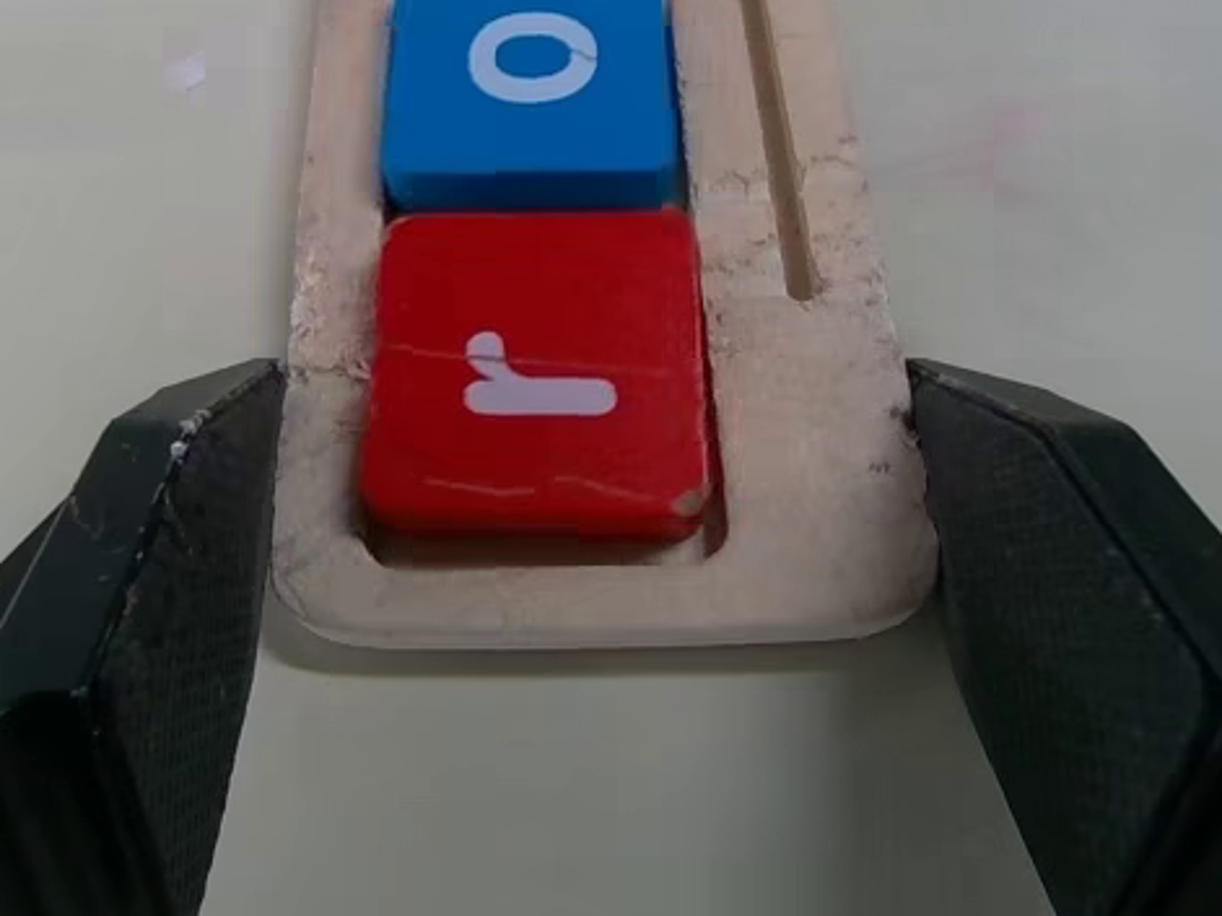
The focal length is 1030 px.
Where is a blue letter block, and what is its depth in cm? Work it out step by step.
Location: (527, 81)
Edges: (386, 88), (672, 84)
Span in pixels = sqrt((672 - 386)^2 + (88 - 84)^2) = 286 px
Physical span: about 3.1 cm
Depth = focal length * physical span / span in pixels = 1030 * 3.1 / 286 = 11.2 cm
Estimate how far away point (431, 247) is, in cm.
10.1
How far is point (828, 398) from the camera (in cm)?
9.8
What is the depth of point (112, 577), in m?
0.064
